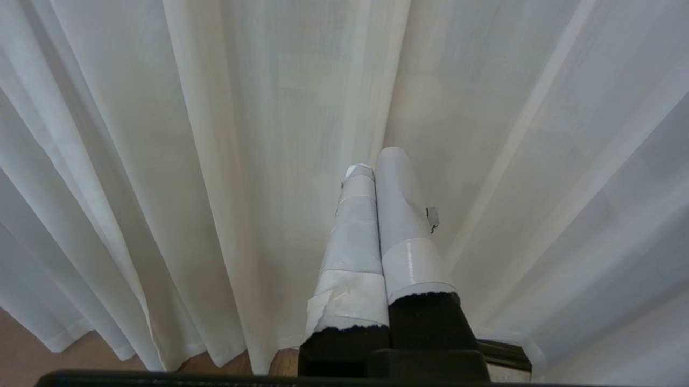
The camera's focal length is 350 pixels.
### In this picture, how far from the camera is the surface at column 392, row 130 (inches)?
About 20.3 in

